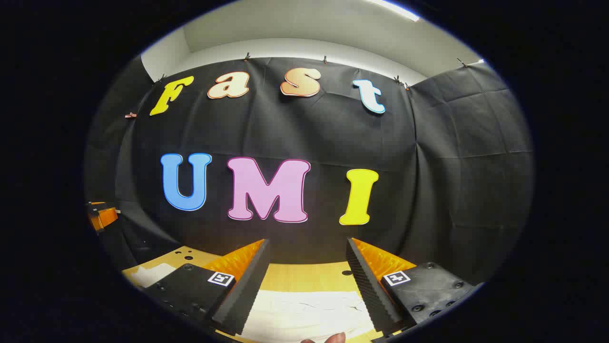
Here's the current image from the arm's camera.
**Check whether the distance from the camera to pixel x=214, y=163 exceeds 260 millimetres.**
yes

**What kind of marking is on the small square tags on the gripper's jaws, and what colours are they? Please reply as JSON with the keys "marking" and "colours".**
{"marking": "square fiducial marker", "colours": ["black", "white"]}

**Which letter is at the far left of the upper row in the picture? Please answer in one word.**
F

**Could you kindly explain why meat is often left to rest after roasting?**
Resting lets the juices settle back into the meat, so it stays moist when it is carved.

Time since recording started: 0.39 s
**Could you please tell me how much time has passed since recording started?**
0.39 s

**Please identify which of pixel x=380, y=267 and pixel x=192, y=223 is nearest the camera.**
pixel x=380, y=267

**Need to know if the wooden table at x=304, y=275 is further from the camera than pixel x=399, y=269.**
yes

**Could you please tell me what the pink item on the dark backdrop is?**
The letter M

